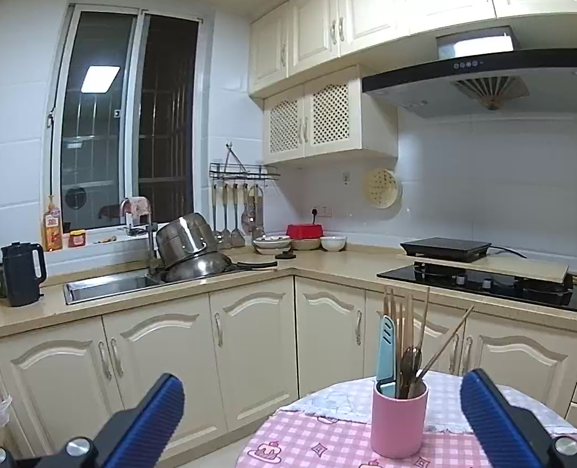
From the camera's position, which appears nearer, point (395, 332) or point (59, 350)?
point (395, 332)

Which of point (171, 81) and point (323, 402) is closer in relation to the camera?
point (323, 402)

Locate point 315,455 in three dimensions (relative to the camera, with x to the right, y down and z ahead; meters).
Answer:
(0.034, 0.328, 0.425)

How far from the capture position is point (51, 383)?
85.2 centimetres

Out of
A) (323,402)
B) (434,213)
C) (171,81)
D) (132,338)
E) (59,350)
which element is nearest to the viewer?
(323,402)

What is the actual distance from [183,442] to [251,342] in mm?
542

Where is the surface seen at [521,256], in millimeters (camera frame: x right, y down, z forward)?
(1022, 70, 1237)

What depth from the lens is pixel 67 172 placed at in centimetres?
144.4

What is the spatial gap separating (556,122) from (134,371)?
6.445ft

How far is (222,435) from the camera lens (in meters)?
1.301

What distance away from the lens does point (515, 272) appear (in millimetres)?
919

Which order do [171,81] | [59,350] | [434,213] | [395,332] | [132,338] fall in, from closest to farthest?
[395,332]
[59,350]
[132,338]
[434,213]
[171,81]

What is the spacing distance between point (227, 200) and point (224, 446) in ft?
4.357

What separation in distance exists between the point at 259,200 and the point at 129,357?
4.190 ft

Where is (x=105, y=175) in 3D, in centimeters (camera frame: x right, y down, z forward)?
(-96.6, -33.7, 158.8)

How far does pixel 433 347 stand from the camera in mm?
1015

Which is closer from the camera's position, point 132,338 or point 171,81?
point 132,338

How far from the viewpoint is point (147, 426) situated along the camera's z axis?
0.082 metres

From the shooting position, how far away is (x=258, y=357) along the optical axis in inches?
56.26

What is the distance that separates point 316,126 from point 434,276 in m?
0.996

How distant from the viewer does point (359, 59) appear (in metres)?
1.419

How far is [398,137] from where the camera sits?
5.595 feet

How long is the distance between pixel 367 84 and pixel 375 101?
353 millimetres
